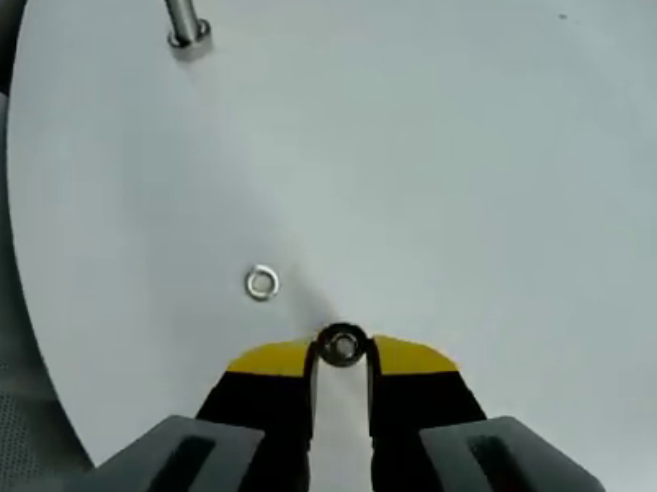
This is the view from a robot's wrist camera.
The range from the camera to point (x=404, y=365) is 9 cm.
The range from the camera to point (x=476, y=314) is 19 cm.
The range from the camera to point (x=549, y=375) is 18 cm.
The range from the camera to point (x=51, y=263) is 18 cm.
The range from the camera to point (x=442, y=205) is 20 cm.
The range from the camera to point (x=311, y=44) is 24 cm.
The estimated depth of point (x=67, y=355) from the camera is 17 cm.
